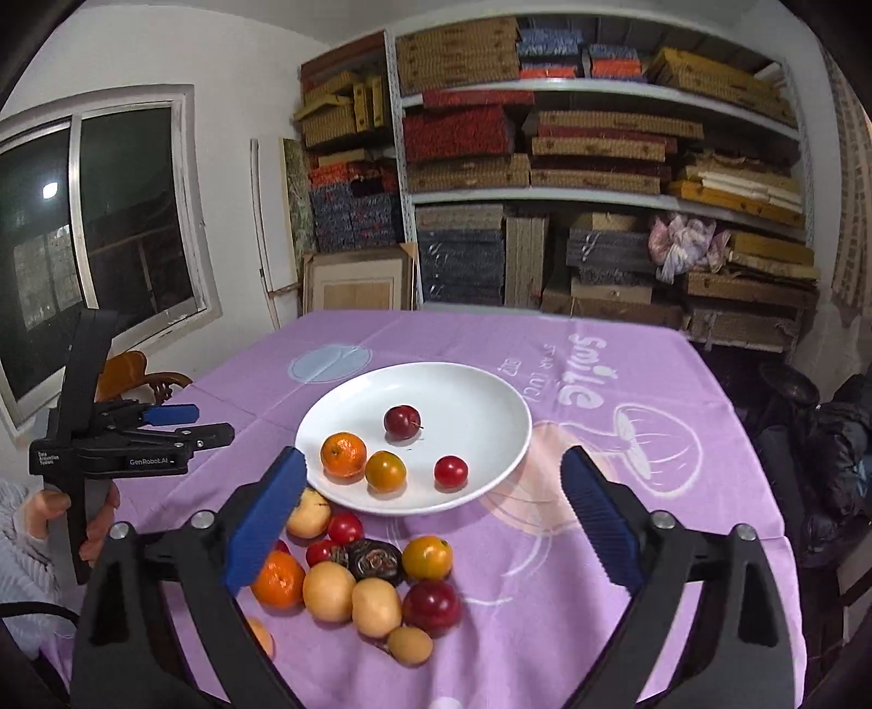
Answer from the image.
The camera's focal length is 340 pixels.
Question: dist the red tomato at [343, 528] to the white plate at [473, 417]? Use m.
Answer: 0.209 m or so.

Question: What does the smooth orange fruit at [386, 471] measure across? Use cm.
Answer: I'd say 3.8 cm.

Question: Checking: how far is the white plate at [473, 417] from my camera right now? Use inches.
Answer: Looks like 15.7 in.

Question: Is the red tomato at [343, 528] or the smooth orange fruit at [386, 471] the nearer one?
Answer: That would be the red tomato.

